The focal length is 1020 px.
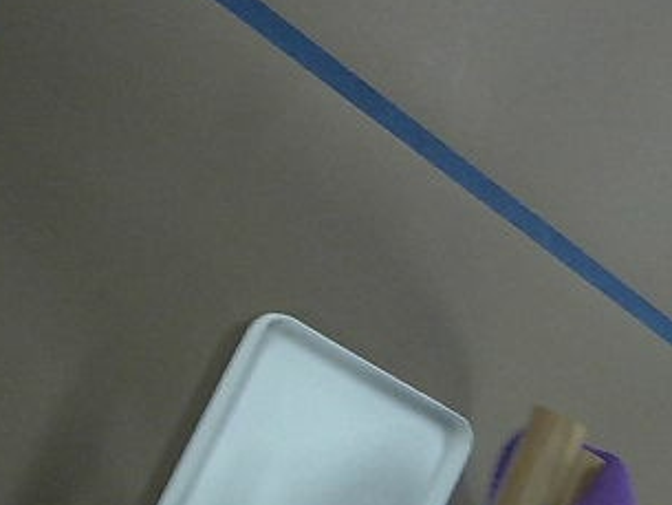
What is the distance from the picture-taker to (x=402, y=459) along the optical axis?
1.332ft

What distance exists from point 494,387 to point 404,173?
3.95 inches

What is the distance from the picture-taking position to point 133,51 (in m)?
0.35

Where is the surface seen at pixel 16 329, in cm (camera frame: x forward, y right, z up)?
(33.4, -10.2, -2.5)

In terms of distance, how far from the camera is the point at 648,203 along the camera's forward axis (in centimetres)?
46.5

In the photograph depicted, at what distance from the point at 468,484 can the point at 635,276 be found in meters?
0.12

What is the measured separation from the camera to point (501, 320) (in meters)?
0.43

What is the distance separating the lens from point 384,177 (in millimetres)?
396

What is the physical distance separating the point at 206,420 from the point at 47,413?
55 mm

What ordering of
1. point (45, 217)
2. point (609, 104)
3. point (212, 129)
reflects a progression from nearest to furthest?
point (45, 217) → point (212, 129) → point (609, 104)

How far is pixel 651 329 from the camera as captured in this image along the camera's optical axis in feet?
1.54

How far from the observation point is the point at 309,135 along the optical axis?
14.92 inches

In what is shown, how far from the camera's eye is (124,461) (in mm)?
353

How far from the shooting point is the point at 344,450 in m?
0.39

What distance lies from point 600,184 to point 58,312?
0.24 meters

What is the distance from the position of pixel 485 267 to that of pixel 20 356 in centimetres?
18.7

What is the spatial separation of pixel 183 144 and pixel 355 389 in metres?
0.11

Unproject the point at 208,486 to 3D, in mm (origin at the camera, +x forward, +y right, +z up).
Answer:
(367, -45, -83)

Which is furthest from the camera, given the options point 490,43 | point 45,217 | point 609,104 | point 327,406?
point 609,104

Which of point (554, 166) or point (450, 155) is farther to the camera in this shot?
point (554, 166)

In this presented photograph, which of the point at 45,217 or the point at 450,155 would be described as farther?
the point at 450,155

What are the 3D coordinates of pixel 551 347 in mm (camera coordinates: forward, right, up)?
(442, 94, -41)
